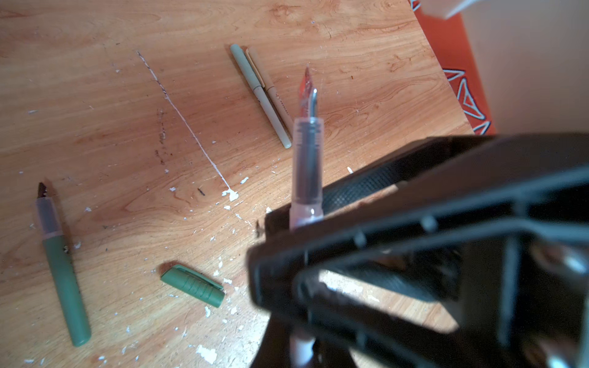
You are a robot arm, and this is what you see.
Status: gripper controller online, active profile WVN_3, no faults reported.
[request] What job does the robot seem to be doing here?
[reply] Handling or sorting pens
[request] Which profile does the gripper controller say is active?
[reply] The active profile is WVN_3.
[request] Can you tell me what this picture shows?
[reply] A black gripper holds an uncapped pen over a scuffed wooden table where other pens and a green cap are lying.
[request] Compare the depth of the dark green pen seen at (60, 267) and the thing seen at (261, 95); which is closer to the camera?
[reply] dark green pen
[request] Which sits further from the lens, the dark green cap seen at (192, 285) or the thing seen at (307, 166)?
[reply] dark green cap
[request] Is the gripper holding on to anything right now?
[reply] Yes, it is holding an uncapped pen with its nib pointing away from the jaws.
